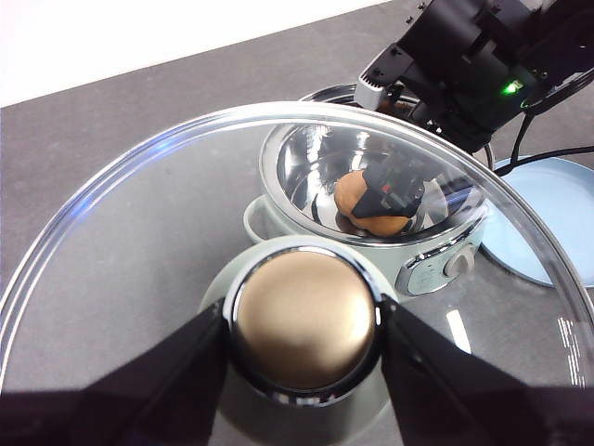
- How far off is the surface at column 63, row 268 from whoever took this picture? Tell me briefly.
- The camera is separated from the surface at column 63, row 268 by 0.53 metres.
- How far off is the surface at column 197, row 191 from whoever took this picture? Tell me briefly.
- The camera is separated from the surface at column 197, row 191 by 0.58 metres.
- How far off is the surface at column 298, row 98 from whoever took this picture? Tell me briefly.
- The camera is separated from the surface at column 298, row 98 by 0.71 metres.
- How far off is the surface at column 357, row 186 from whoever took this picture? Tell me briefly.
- The camera is separated from the surface at column 357, row 186 by 0.41 metres.
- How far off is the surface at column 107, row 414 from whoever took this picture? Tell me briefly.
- The camera is separated from the surface at column 107, row 414 by 0.06 metres.
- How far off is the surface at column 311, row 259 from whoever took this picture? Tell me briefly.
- The camera is separated from the surface at column 311, row 259 by 0.11 metres.
